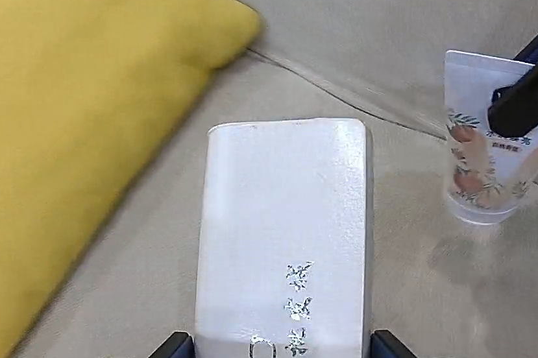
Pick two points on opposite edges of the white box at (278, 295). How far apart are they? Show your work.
True size ~ 5.1 cm
Edge pixels: (196, 294), (369, 298)
Size in pixels = sqrt((369 - 196)**2 + (298 - 294)**2) = 173 px
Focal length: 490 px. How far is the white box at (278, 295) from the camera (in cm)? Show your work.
Depth = focal length * true size / size in pixels = 490 * 5.1 / 173 = 14.4 cm
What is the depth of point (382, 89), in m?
0.376
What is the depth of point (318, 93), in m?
0.399
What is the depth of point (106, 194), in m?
0.386
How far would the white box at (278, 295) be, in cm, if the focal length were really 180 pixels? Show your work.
Depth = focal length * true size / size in pixels = 180 * 5.1 / 173 = 5.3 cm
